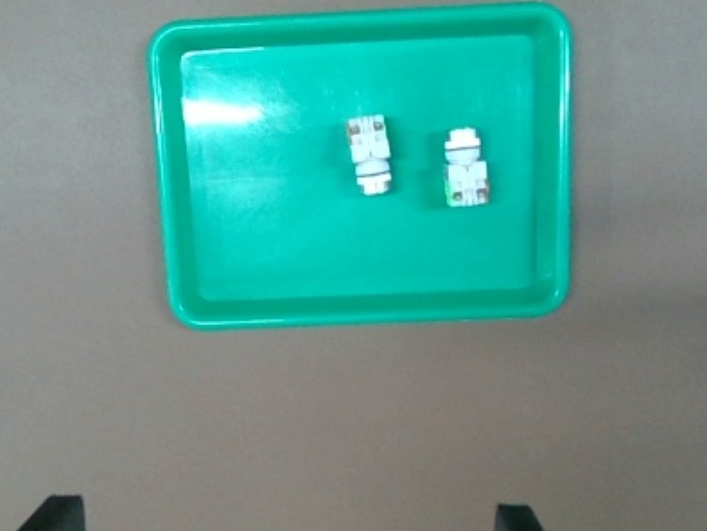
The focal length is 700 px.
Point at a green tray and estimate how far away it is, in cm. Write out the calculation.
Position in the image: (365, 307)
Edges: (157, 176), (571, 158)
Size in pixels = √((571 - 157)² + (176 - 158)²) = 414 px
True size ≈ 33.9 cm
Depth = focal length · true size / size in pixels = 700 · 33.9 / 414 = 57.3 cm
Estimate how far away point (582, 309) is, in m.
0.612
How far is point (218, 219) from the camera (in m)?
0.601
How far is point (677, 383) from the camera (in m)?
0.623
